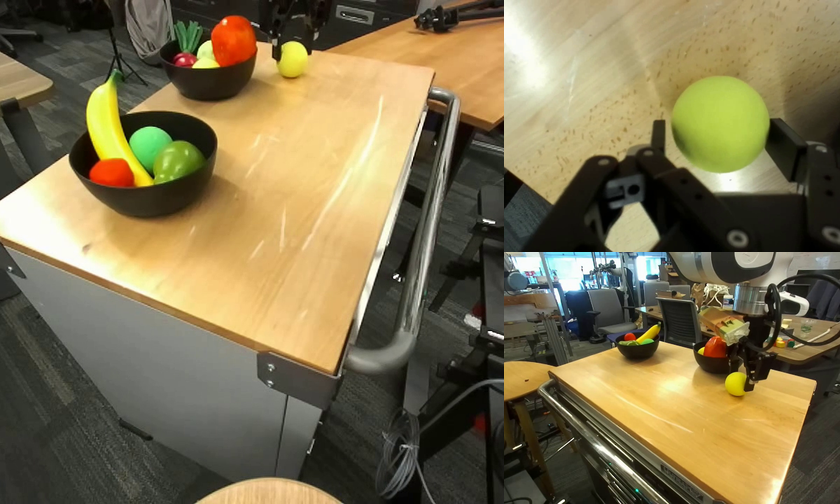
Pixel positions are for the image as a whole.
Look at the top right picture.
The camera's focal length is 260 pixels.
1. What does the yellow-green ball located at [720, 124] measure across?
57 millimeters
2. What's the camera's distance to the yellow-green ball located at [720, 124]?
135 millimeters
